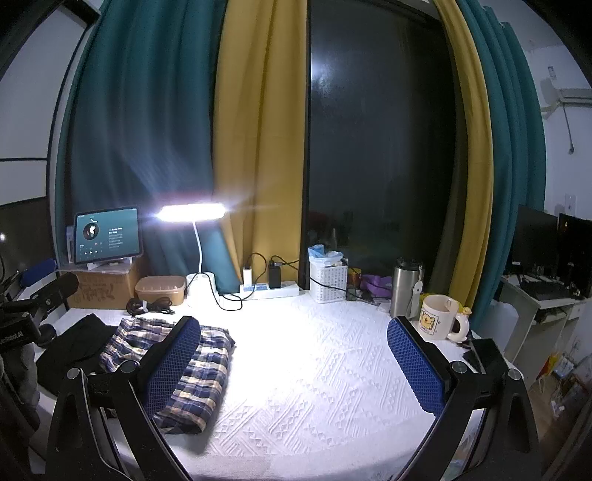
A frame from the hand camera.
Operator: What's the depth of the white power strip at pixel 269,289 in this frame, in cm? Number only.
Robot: 70.1
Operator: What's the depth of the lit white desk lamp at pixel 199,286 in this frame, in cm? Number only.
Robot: 65.0
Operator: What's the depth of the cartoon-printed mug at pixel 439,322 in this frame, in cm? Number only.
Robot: 43.4
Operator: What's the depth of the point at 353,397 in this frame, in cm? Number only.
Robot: 32.5
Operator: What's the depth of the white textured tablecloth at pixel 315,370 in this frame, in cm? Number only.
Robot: 39.9
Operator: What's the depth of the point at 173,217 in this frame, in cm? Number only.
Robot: 49.0
